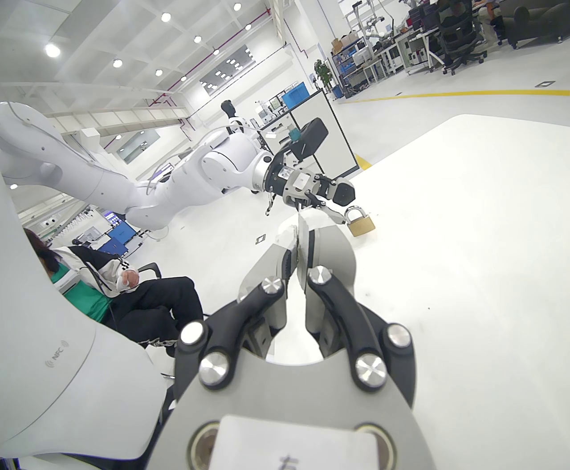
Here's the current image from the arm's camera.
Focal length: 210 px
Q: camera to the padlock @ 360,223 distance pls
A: 0.398 meters or so.
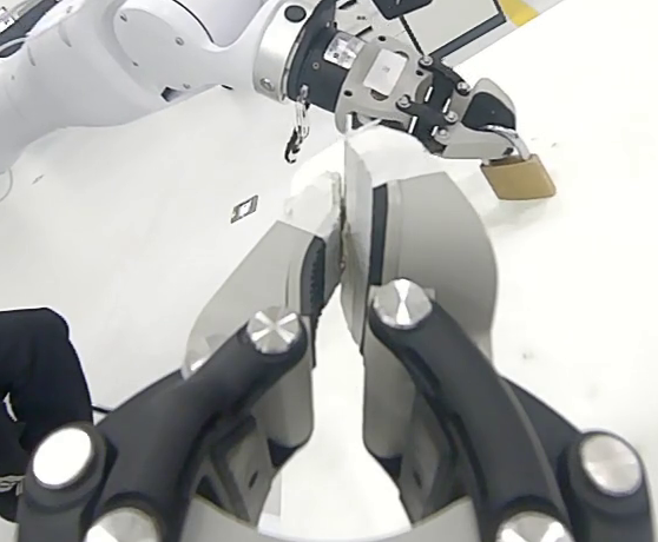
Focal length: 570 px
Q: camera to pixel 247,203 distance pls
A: 2.298 meters or so.
